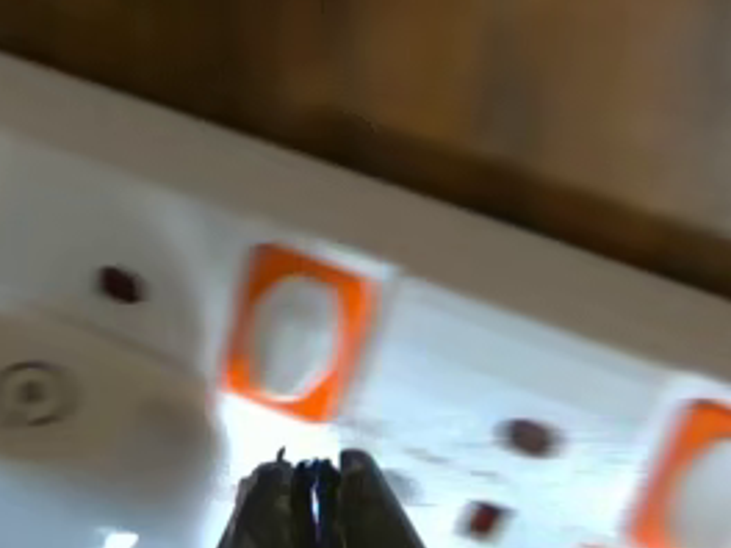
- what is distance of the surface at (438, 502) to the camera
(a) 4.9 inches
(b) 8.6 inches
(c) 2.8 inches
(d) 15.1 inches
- a
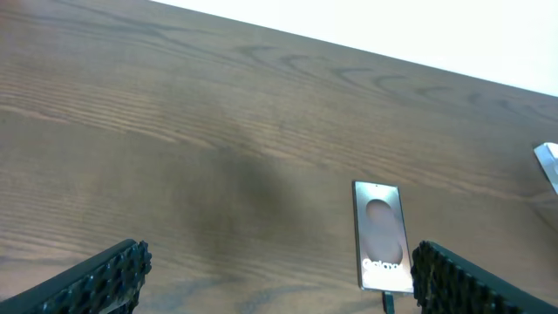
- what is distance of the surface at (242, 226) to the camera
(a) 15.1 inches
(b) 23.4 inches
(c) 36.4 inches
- a
